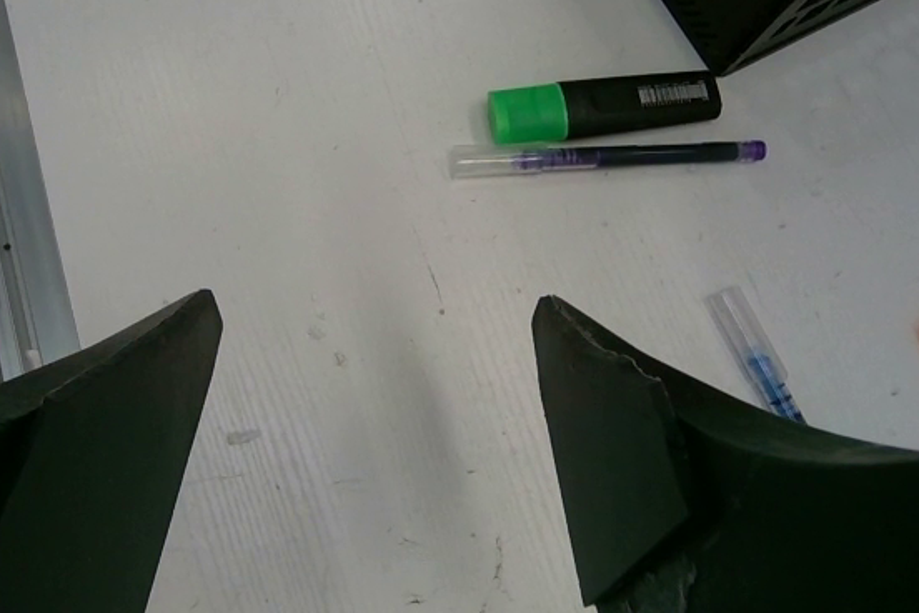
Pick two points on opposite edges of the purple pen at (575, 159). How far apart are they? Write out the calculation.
Real size ≈ 14.3 cm
Edges: (450, 162), (764, 155)
Apparent size = √((764 - 450)² + (162 - 155)²) = 314 px
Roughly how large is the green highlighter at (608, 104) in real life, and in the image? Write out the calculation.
Real size ≈ 10.7 cm
Edges: (489, 121), (719, 90)
Apparent size = √((719 - 489)² + (121 - 90)²) = 232 px
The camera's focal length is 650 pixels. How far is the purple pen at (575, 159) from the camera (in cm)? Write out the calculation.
Depth = focal length × real size / apparent size = 650 × 14.3 / 314 = 29.6 cm
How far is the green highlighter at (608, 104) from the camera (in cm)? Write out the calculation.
Depth = focal length × real size / apparent size = 650 × 10.7 / 232 = 30.0 cm
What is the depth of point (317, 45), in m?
0.316
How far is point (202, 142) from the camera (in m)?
0.304
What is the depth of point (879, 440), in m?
0.269
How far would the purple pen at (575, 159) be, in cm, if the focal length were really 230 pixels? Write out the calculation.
Depth = focal length × real size / apparent size = 230 × 14.3 / 314 = 10.5 cm
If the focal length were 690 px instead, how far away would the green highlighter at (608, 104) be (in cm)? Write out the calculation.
Depth = focal length × real size / apparent size = 690 × 10.7 / 232 = 31.8 cm
